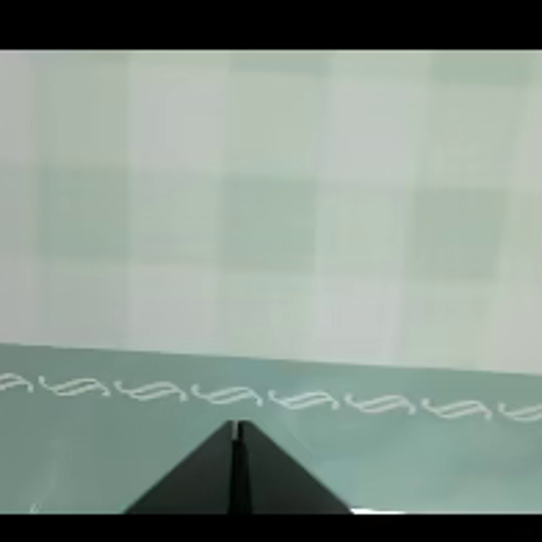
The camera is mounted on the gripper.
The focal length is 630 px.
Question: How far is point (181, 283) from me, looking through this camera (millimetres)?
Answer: About 297 mm

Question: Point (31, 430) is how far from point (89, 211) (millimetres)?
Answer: About 115 mm

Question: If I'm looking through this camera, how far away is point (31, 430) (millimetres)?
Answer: About 308 mm

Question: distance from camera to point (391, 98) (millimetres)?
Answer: About 286 mm

